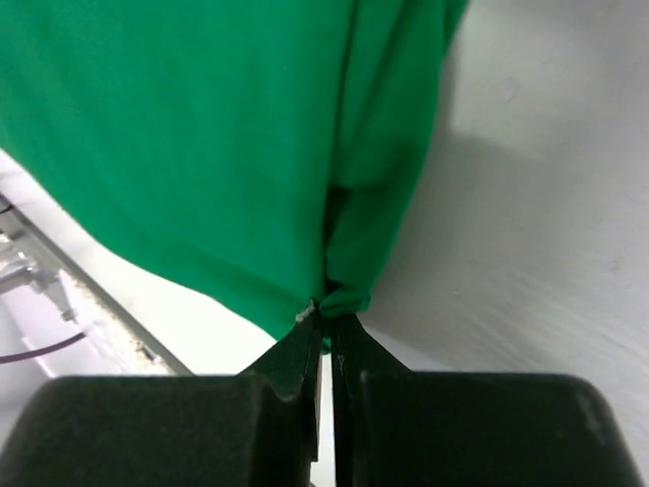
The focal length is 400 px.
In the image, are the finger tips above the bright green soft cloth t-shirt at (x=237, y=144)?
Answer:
no
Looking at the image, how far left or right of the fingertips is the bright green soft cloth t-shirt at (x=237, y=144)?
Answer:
left: 2.7 cm
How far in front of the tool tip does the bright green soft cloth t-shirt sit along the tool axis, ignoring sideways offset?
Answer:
roughly 2.7 cm
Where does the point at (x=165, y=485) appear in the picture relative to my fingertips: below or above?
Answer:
below
